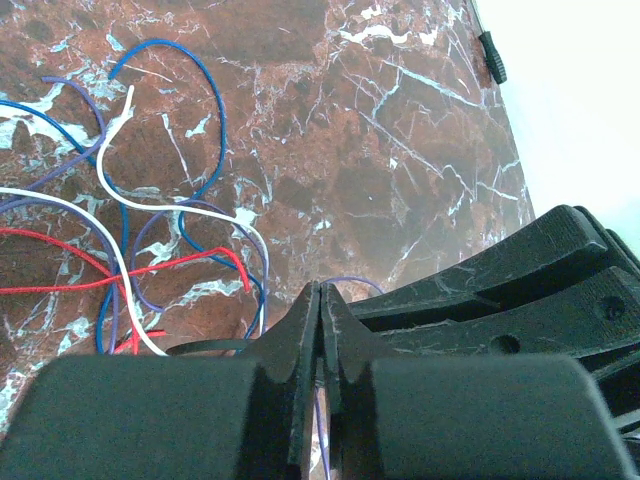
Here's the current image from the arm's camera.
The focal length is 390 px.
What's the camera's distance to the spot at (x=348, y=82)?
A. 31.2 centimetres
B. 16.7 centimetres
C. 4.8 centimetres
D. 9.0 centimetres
A
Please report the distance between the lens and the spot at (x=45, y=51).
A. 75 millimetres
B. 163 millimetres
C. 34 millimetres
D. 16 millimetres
B
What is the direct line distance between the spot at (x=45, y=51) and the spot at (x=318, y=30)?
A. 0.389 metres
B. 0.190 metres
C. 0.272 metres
B
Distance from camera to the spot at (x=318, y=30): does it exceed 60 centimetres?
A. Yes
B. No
B
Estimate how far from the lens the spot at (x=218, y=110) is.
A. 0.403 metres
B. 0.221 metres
B
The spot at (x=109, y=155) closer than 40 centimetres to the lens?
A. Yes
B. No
A
